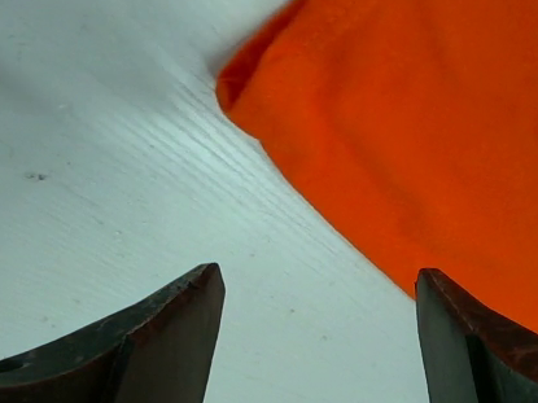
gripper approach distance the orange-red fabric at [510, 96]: 10.4 cm
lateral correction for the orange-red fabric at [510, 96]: Right
